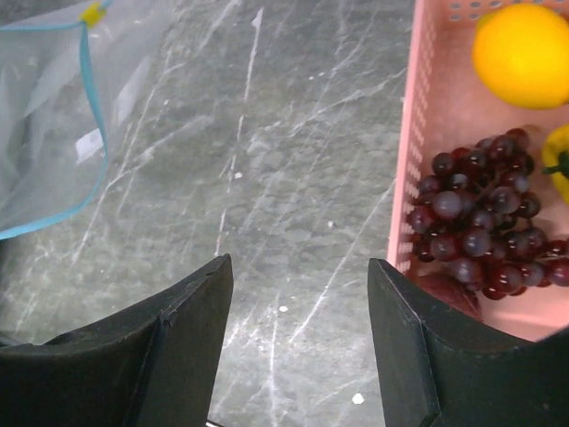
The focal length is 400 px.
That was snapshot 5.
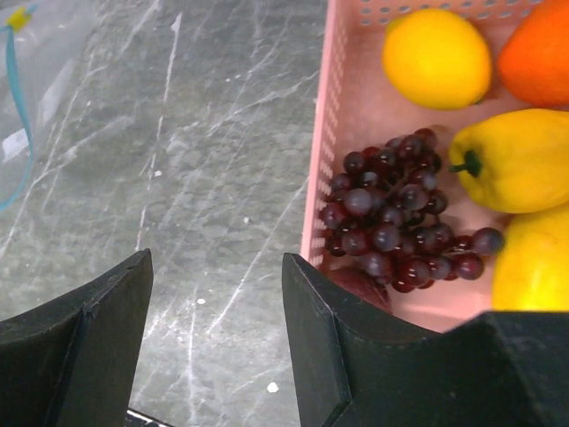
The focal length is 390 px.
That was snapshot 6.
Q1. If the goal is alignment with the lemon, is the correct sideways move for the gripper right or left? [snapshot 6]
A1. right

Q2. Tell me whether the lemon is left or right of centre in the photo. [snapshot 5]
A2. right

